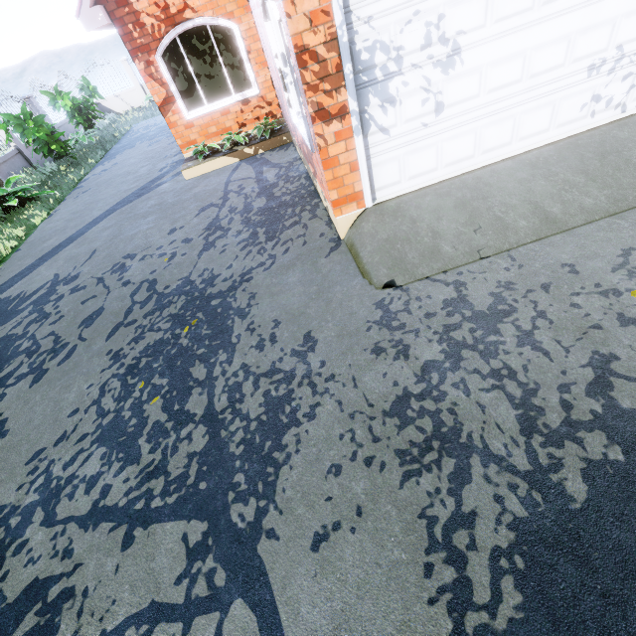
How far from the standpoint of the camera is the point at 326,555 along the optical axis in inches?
81.0

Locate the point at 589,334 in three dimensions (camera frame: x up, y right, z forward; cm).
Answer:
(-13, 223, 260)

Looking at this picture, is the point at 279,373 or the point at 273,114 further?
the point at 273,114

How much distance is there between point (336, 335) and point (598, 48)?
4.40m

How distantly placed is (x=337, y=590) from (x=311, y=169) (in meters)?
5.50

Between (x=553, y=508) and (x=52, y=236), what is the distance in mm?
10560

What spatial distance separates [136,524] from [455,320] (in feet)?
10.6

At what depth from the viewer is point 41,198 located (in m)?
10.5

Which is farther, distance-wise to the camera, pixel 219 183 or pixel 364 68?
pixel 219 183

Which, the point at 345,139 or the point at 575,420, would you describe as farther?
the point at 345,139

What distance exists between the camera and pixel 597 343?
2.54 meters

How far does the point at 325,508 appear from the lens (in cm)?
224

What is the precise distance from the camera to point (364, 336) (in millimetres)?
3201

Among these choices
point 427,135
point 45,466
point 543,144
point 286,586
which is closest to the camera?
point 286,586

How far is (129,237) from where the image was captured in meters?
6.58

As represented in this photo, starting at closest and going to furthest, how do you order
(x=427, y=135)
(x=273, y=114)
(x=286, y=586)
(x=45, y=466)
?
(x=286, y=586), (x=45, y=466), (x=427, y=135), (x=273, y=114)

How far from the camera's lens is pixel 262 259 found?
15.3ft

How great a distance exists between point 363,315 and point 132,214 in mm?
6793

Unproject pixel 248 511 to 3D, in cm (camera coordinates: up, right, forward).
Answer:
(-144, -51, 236)

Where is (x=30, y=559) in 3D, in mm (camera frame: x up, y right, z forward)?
(-1932, -2297, 2539)

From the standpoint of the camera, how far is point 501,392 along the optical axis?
2473 mm

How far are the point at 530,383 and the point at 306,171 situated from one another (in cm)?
567

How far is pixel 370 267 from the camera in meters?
3.80
